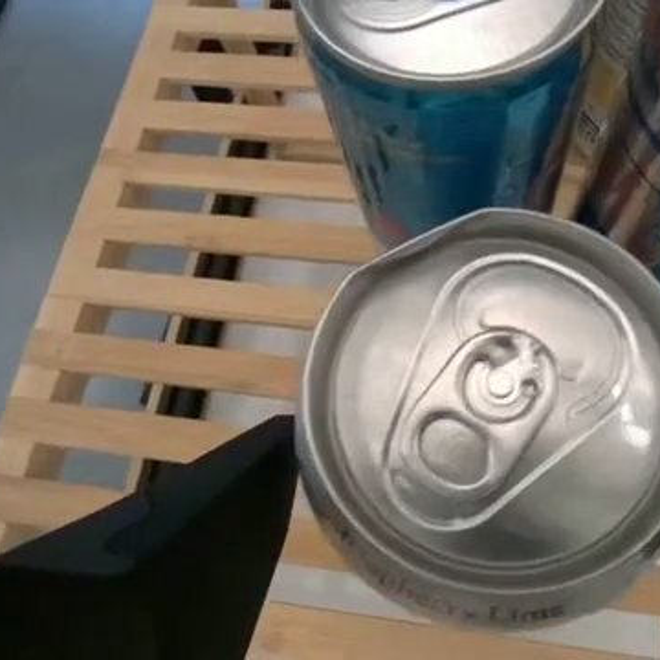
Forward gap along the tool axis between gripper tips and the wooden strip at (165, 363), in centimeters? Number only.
9.7
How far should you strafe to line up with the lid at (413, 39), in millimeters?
11 to the left
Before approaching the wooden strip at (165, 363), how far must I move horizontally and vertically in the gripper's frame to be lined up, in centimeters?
10.1 to the left, 2.5 down
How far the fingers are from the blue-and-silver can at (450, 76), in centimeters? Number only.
6.2
